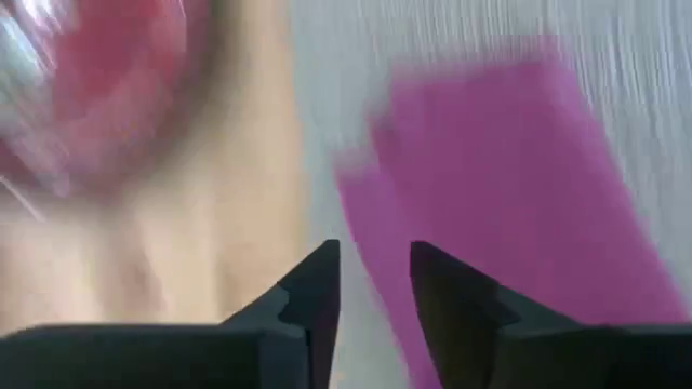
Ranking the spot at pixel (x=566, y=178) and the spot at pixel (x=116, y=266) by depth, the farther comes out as the spot at pixel (x=116, y=266).
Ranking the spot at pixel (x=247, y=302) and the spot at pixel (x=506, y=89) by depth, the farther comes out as the spot at pixel (x=247, y=302).
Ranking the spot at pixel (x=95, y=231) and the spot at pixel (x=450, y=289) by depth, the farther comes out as the spot at pixel (x=95, y=231).
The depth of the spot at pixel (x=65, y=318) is 20.3 centimeters.
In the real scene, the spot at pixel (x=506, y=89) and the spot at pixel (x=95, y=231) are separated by 22.8 centimeters, point to point.
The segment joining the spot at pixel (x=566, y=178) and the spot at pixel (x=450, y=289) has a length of 10.7 centimeters.
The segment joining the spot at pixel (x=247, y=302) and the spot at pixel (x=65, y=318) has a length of 11.6 centimeters.
